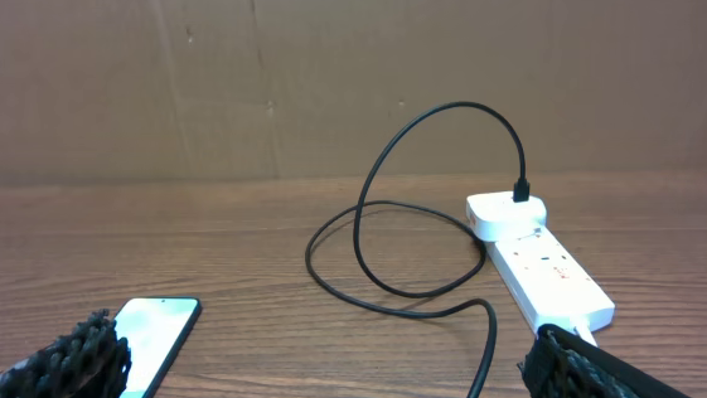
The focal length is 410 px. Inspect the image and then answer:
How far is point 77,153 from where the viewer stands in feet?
2.150

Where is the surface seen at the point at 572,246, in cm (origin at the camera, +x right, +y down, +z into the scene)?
(22.5, 4.9, 43.0)

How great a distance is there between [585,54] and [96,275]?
0.643m

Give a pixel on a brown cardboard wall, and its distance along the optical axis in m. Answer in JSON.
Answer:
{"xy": [338, 71], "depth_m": 0.561}

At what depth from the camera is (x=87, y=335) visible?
3.12 inches

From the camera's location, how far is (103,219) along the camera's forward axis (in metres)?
0.555

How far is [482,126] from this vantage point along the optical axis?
58.1 centimetres

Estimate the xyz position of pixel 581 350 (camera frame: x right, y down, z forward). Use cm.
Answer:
(4.4, 2.9, 8.1)

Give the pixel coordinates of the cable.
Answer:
(488, 358)

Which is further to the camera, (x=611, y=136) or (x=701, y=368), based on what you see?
(x=611, y=136)

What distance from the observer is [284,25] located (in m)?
0.538

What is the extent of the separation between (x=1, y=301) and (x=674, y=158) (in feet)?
2.762

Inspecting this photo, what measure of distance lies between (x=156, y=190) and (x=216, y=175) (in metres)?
0.093

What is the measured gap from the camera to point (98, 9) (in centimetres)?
54.6

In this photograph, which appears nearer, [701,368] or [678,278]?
[701,368]

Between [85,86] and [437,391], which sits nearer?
[437,391]

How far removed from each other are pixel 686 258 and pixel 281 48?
513mm

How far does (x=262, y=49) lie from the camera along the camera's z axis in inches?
21.85

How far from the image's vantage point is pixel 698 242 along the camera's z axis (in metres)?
0.424
